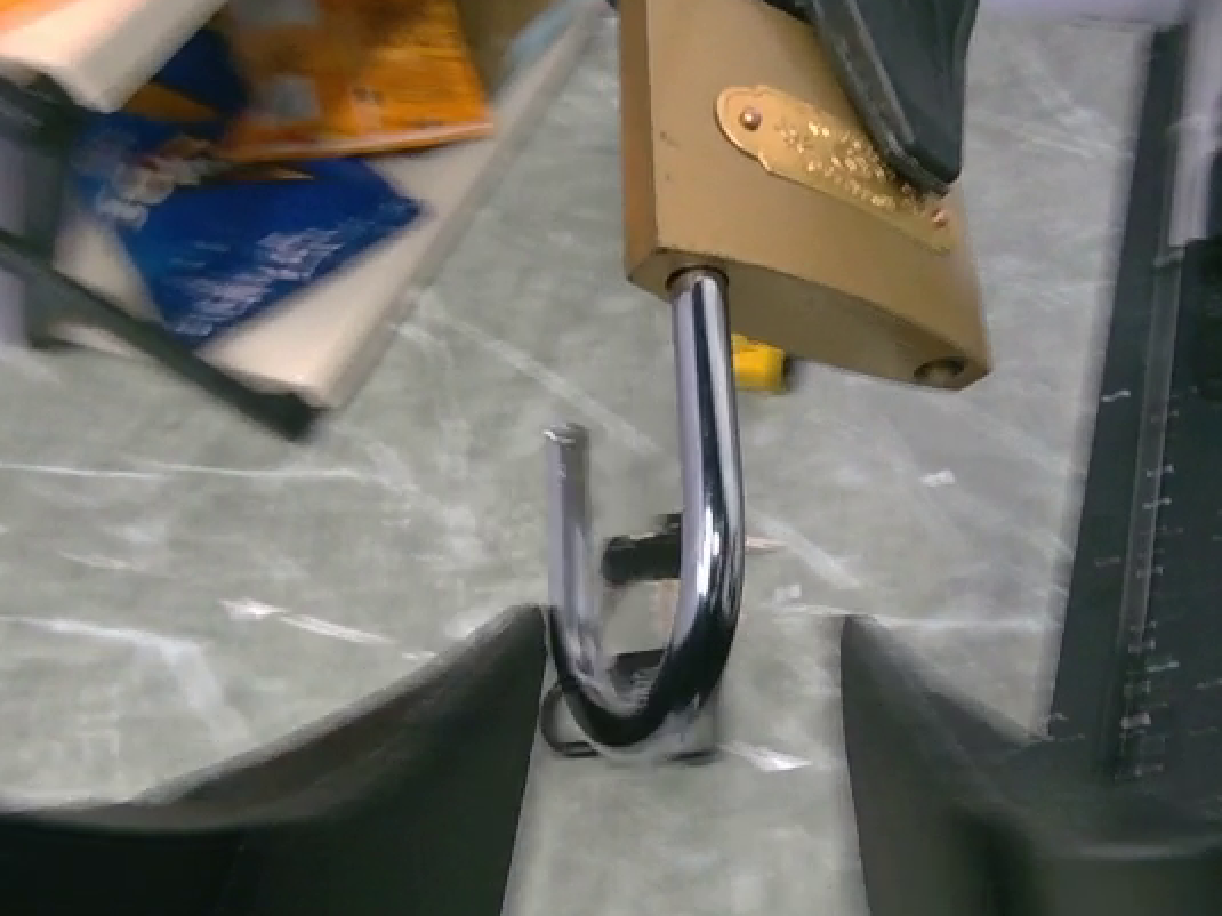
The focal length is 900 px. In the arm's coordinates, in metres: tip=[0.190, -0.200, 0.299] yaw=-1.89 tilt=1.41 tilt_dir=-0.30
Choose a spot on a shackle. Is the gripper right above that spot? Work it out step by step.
Shackle: at (686, 547)
Going straight down, the gripper lands at: (779, 892)
Gap right in the picture ≈ 0.005 m (as if seen from straight overhead; perspective puts the point's pixel left of the landing spot)
Gap up in the picture ≈ -0.007 m (as if seen from straight overhead; perspective puts the point's pixel above the landing spot)
Picture right, in the arm's axes = (cos(yaw), sin(yaw)) = (cos(-1.89), sin(-1.89)) = (-0.314, -0.949)
Picture up, in the arm's axes = (-sin(yaw), cos(yaw)) = (0.949, -0.314)
Move = gap right × picture right + gap up × picture up = 0.005 × (-0.314, -0.949) + (-0.007) × (0.949, -0.314) = (-0.008, -0.003) m
Goal = tip + move = (0.190, -0.200) + (-0.008, -0.003) = (0.182, -0.203) m
Length of the move = √((-0.008)² + (-0.003)²) = 0.009 m
Lined up (within 0.02 m)? 0.009 < 0.02, so yes
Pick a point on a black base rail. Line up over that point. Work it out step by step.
Black base rail: at (1188, 501)
Going straight down, the gripper lands at: (779, 892)
Gap right in the picture ≈ 0.219 m
Gap up in the picture ≈ 0.191 m
Picture right, in the arm's axes = (cos(yaw), sin(yaw)) = (cos(-1.89), sin(-1.89)) = (-0.314, -0.949)
Picture up, in the arm's axes = (-sin(yaw), cos(yaw)) = (0.949, -0.314)
Move = gap right × picture right + gap up × picture up = 0.219 × (-0.314, -0.949) + 0.191 × (0.949, -0.314) = (0.112, -0.268) m
Goal = tip + move = (0.190, -0.200) + (0.112, -0.268) = (0.302, -0.468) m
Length of the move = √(0.112² + (-0.268)²) = 0.290 m
Lined up before moving (within 0.02 m)? 0.290 ≥ 0.02, so no
